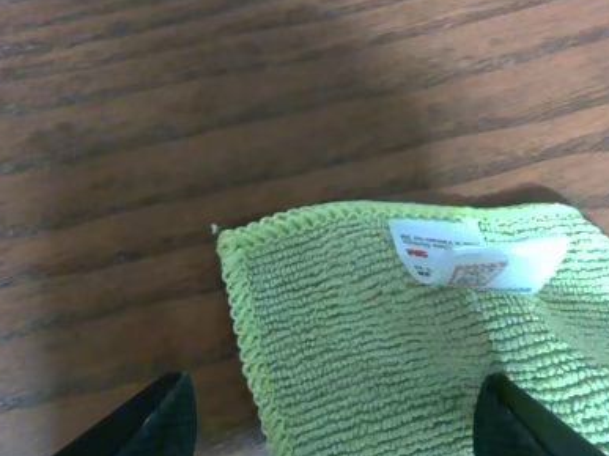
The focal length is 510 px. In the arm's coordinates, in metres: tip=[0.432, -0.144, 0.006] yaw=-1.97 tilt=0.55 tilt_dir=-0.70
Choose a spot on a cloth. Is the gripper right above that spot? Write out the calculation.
Cloth: pixel (375, 346)
Where the gripper would land: (322, 394)
Error right in the image ≈ 0.011 m
Error up in the image ≈ 0.009 m
Image right, in the arm's axes = (cos(yaw), sin(yaw)) = (cos(-1.97), sin(-1.97)) = (-0.389, -0.921)
Image up, in the arm's axes = (-sin(yaw), cos(yaw)) = (0.921, -0.389)
Move = error right · image right + error up · image up = 0.011 · (-0.389, -0.921) + 0.009 · (0.921, -0.389) = (0.004, -0.014) m
Target = tip + move = (0.432, -0.144) + (0.004, -0.014) = (0.436, -0.158) m
Distance to move = √(0.004² + (-0.014)²) = 0.015 m
Lined up (within 0.02 m)? 0.015 < 0.02, so yes
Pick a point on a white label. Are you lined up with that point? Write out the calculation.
White label: pixel (447, 257)
Where the gripper would land: (322, 394)
Error right in the image ≈ 0.026 m
Error up in the image ≈ 0.027 m
Image right, in the arm's axes = (cos(yaw), sin(yaw)) = (cos(-1.97), sin(-1.97)) = (-0.389, -0.921)
Image up, in the arm's axes = (-sin(yaw), cos(yaw)) = (0.921, -0.389)
Move = error right · image right + error up · image up = 0.026 · (-0.389, -0.921) + 0.027 · (0.921, -0.389) = (0.015, -0.034) m
Target = tip + move = (0.432, -0.144) + (0.015, -0.034) = (0.447, -0.178) m
Distance to move = √(0.015² + (-0.034)²) = 0.037 m
Lined up (within 0.02 m)? 0.037 ≥ 0.02, so no
